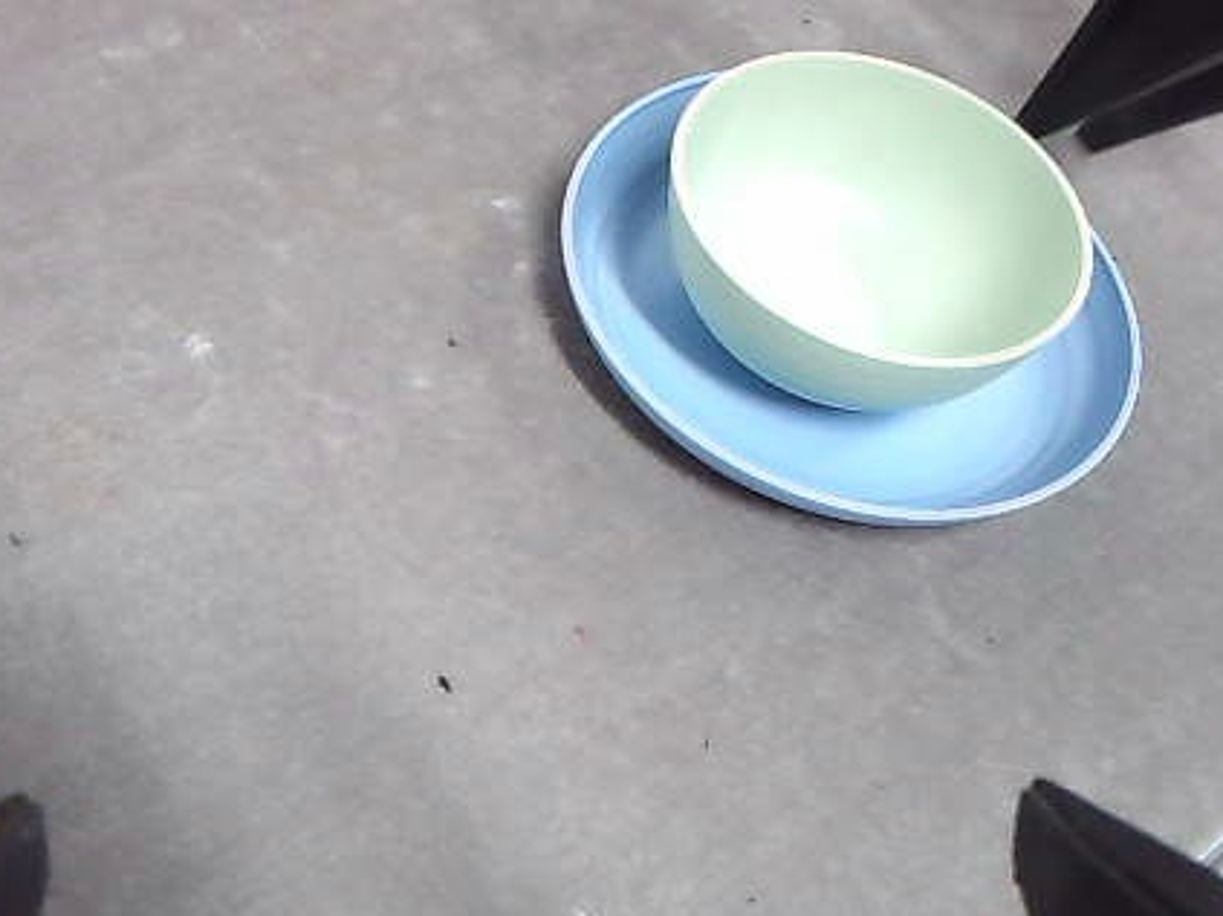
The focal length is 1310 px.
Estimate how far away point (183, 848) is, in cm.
32.4
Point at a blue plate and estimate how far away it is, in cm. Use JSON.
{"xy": [998, 449], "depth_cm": 43.4}
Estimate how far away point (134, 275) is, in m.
0.419
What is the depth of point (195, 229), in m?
0.434
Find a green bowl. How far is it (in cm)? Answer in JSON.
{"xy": [883, 247], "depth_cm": 48.6}
